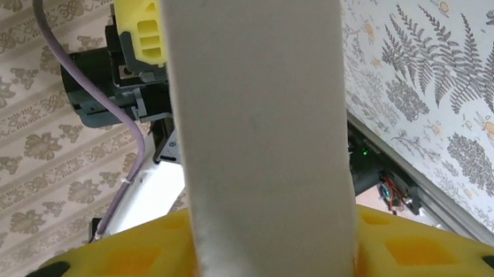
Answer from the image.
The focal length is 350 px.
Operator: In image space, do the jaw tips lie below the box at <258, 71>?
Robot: yes
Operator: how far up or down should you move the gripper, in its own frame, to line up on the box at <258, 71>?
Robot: up: 0.051 m
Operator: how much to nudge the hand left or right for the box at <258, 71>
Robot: left: 0.003 m
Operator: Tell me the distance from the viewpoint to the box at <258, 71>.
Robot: 0.055 m
